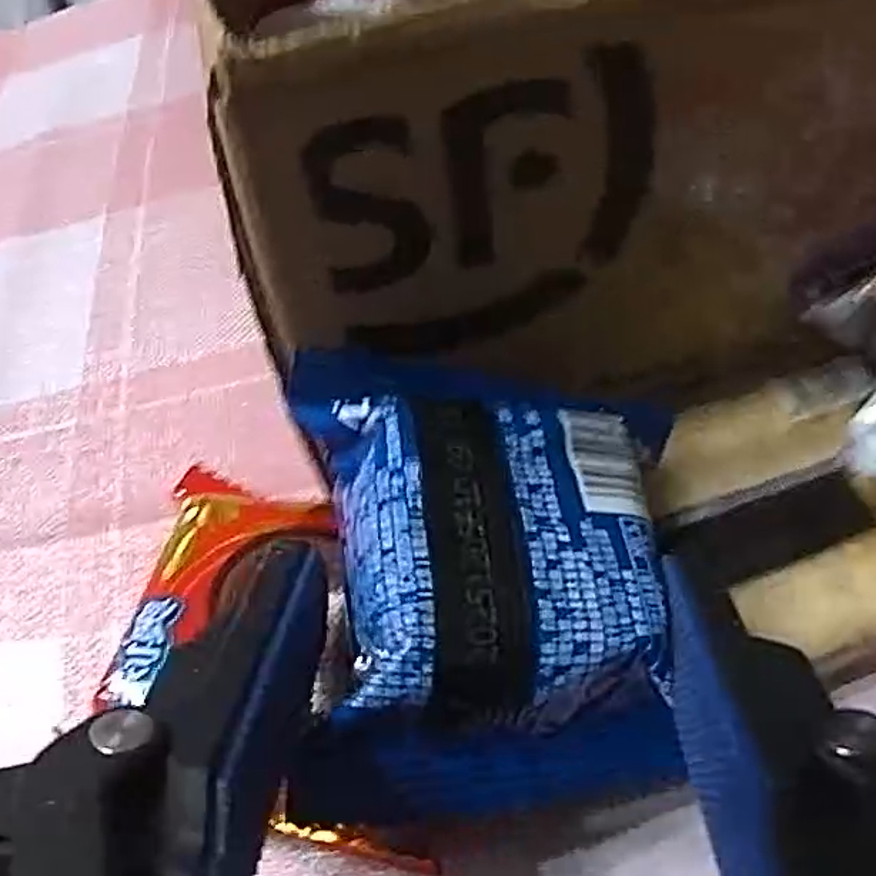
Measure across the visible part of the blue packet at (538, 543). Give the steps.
True span ~ 5.6 cm
Endpoints: (343, 542), (654, 544)
Apparent span = sqrt((654 - 343)**2 + (544 - 542)**2) = 311 px
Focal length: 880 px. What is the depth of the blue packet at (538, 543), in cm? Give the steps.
Distance from the camera = focal length * true span / apparent span = 880 * 5.6 / 311 = 15.8 cm
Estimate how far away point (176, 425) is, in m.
0.256
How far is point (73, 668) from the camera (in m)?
0.199
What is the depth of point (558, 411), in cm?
17.6
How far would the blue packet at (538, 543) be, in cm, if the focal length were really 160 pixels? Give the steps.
Distance from the camera = focal length * true span / apparent span = 160 * 5.6 / 311 = 2.9 cm
